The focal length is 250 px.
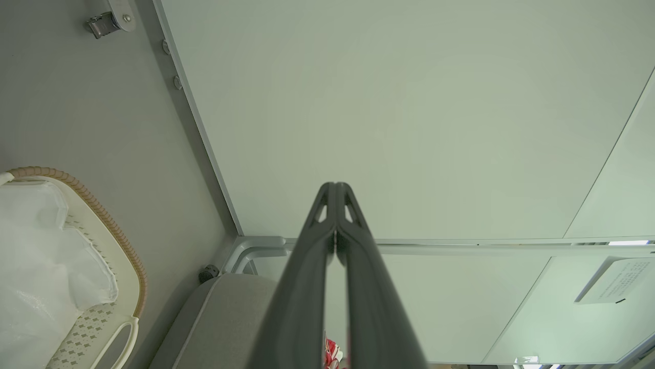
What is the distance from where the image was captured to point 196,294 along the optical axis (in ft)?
2.36

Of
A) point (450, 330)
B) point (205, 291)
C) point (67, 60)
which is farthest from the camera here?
point (450, 330)

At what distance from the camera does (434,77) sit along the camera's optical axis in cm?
57.9

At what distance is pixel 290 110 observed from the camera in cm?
65.7

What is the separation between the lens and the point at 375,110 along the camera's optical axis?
2.096ft

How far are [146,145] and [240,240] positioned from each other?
48.0 cm

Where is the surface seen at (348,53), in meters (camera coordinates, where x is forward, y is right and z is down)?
(0.572, 0.046, -0.282)

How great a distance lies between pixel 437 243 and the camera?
871mm

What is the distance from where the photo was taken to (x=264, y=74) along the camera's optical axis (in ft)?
2.00

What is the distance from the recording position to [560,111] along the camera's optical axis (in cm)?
58.3

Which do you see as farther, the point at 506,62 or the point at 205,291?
the point at 205,291

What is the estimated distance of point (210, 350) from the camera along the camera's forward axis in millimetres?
562

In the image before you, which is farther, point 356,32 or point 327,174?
point 327,174

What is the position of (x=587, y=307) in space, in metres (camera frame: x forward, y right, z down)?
(0.963, 1.070, 0.545)

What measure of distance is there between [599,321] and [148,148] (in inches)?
71.24

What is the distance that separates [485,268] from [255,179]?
868mm

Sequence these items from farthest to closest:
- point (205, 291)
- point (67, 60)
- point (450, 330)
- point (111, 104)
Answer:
point (450, 330), point (205, 291), point (111, 104), point (67, 60)

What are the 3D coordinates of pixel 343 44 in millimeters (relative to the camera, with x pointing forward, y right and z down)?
(563, 34, -298)

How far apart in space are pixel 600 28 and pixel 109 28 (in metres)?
1.00

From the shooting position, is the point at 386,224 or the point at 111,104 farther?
the point at 386,224

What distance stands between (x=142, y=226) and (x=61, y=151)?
23.3cm

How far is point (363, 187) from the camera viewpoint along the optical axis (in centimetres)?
77.1

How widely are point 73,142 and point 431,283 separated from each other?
1.12 meters
